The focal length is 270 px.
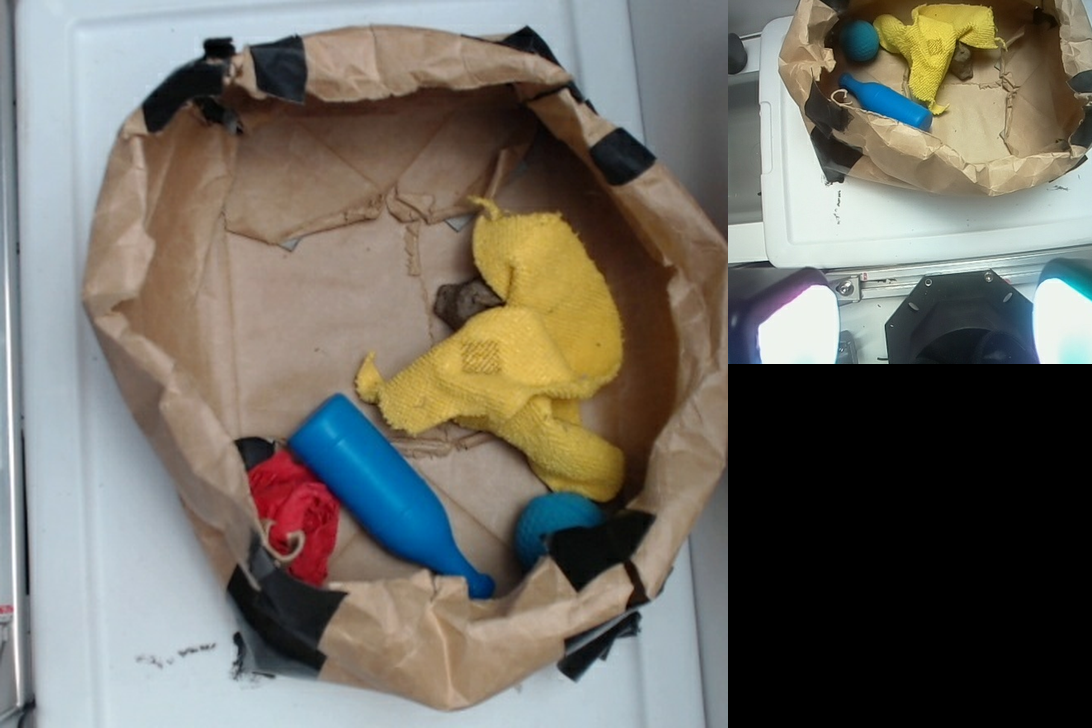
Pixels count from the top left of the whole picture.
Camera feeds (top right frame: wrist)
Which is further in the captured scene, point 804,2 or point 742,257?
point 742,257

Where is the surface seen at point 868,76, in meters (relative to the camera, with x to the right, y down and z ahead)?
(-0.047, -0.119, 0.309)

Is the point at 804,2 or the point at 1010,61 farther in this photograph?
the point at 1010,61

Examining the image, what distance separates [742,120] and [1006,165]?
0.327 m

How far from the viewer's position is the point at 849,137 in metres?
0.204

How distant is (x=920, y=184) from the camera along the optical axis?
0.206 m

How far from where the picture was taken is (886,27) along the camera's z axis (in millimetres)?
286

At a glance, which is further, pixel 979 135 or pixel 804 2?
pixel 979 135

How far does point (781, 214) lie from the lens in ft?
0.985

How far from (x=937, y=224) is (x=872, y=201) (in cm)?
7.3

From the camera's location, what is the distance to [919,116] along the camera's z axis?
0.266 m

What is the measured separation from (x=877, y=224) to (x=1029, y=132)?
193 mm

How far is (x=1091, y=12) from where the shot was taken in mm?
291

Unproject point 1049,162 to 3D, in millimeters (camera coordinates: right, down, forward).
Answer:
(96, -13, 182)

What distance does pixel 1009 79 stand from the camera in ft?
0.973

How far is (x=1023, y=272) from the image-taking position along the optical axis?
0.903ft

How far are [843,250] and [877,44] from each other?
225 mm
